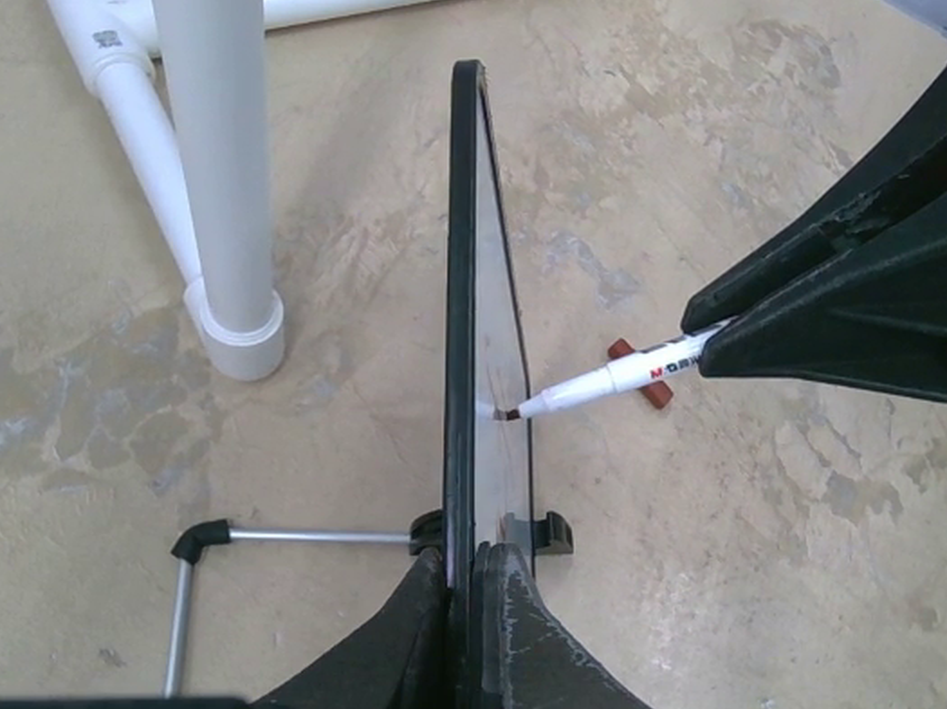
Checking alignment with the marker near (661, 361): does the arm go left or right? right
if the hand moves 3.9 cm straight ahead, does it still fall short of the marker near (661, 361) yes
